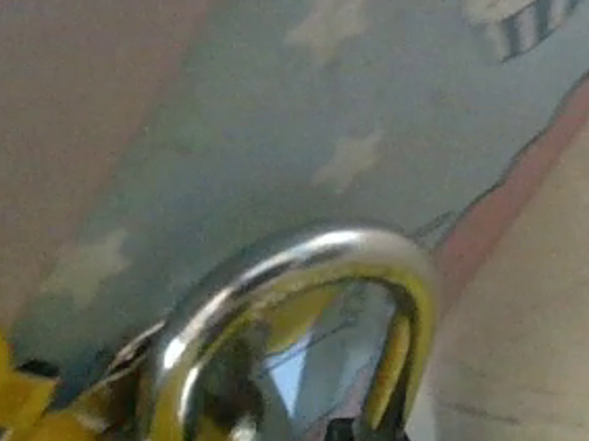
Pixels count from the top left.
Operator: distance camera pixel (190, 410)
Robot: 2.8 inches.
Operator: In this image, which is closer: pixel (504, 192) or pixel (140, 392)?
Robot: Pixel (140, 392).
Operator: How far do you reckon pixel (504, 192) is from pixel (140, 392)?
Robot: 1.8 inches.
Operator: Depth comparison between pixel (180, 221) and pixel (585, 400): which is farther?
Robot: Pixel (585, 400).
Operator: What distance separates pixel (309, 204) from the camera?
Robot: 2.8 inches.
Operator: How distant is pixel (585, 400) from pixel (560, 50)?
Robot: 1.5 inches.
